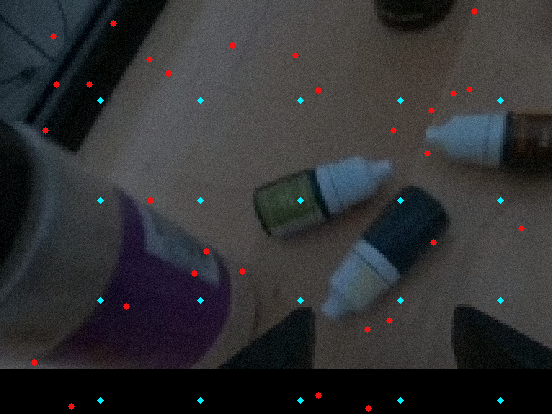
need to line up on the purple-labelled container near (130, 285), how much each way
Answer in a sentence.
The move is 0.056 m to the left and 0.015 m up.

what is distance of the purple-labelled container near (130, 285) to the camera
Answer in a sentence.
It's about 0.093 m away.

